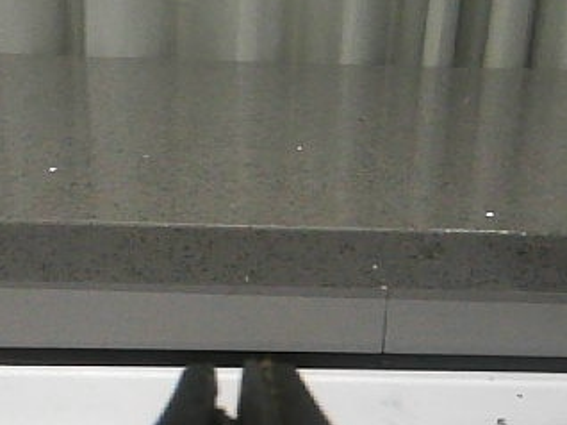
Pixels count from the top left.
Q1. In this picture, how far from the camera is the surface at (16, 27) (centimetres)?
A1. 105.7cm.

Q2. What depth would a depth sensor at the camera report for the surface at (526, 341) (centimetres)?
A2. 57.1cm.

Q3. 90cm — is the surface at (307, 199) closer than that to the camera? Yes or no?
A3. Yes.

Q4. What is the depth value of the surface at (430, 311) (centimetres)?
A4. 55.5cm.

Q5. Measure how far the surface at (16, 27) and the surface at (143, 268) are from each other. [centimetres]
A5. 63.4cm.

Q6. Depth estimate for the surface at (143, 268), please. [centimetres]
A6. 53.0cm.

